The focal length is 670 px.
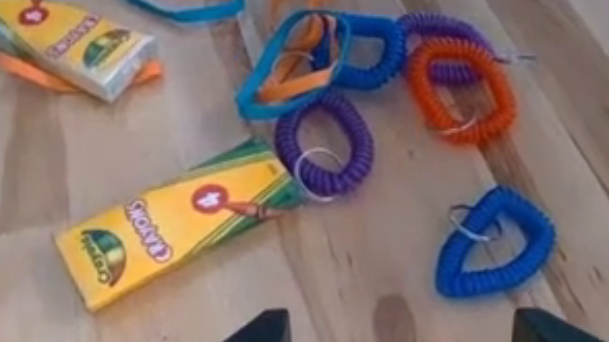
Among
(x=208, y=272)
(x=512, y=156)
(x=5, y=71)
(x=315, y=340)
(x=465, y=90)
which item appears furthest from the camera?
(x=5, y=71)

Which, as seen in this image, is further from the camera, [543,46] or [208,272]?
[543,46]

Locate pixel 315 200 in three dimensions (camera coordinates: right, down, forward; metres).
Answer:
(0.006, 0.013, 0.293)

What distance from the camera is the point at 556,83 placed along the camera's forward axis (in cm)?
32.7

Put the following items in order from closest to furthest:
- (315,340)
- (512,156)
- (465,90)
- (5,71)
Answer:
(315,340), (512,156), (465,90), (5,71)

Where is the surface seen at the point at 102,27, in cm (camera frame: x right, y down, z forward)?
(-9.9, -7.0, 34.2)

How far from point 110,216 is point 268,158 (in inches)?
2.74

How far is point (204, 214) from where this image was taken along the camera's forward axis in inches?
10.93

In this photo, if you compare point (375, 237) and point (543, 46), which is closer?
point (375, 237)

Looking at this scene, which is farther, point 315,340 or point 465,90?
point 465,90

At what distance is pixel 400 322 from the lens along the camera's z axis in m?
0.257

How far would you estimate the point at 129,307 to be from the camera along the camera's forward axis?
0.268 m

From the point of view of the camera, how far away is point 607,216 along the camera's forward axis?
28.0cm

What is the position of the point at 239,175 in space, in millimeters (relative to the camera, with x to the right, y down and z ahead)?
(-27, 2, 289)

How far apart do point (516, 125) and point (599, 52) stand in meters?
0.069

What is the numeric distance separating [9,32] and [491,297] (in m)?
0.263

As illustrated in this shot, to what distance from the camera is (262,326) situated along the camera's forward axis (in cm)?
9.6

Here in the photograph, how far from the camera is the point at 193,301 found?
26.8 cm

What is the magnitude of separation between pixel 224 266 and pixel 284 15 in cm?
15.3

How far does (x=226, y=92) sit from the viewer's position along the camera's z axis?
0.334 meters

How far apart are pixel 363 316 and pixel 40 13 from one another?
0.226 metres

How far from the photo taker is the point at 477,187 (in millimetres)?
293

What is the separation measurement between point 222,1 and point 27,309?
19.3 cm
